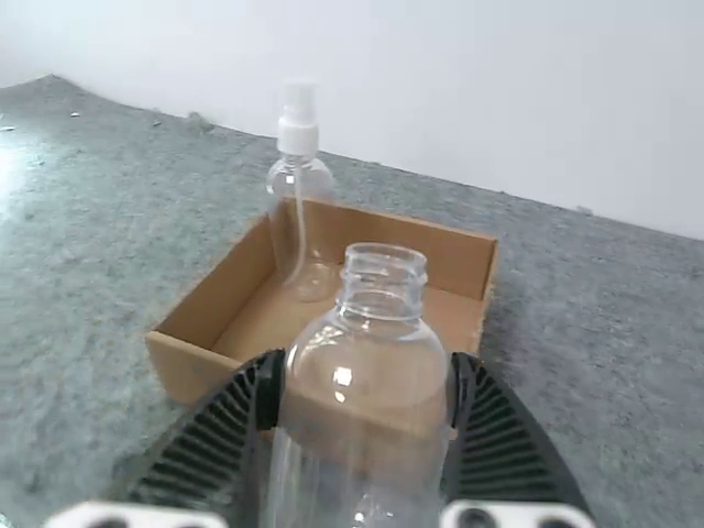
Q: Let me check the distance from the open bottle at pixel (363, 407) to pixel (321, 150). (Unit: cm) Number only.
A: 43.7
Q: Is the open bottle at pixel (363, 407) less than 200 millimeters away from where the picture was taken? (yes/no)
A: Yes.
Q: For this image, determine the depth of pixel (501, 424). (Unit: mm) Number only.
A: 99
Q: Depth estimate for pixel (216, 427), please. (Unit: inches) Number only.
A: 3.8
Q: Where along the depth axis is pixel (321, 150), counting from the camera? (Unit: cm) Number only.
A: 51.9
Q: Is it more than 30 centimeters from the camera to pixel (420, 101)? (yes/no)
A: Yes.
